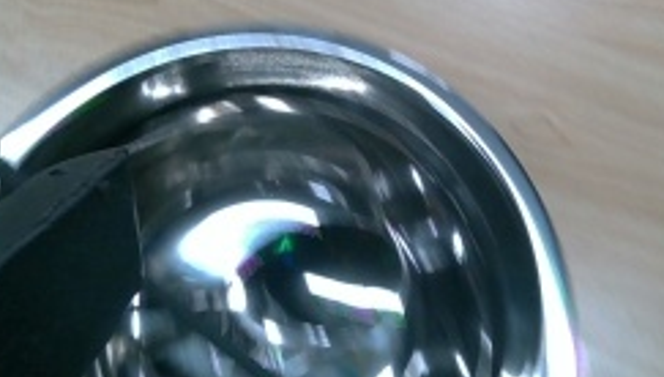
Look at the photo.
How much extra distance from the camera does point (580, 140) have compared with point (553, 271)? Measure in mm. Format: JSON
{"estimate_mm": 71}
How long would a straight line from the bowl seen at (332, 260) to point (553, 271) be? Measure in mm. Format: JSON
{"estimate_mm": 58}
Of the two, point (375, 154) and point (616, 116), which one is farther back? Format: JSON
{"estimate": "point (616, 116)"}
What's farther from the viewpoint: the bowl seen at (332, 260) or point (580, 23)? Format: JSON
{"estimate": "point (580, 23)"}
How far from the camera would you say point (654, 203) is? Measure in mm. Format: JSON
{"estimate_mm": 201}
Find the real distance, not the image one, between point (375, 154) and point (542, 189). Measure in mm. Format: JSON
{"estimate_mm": 68}
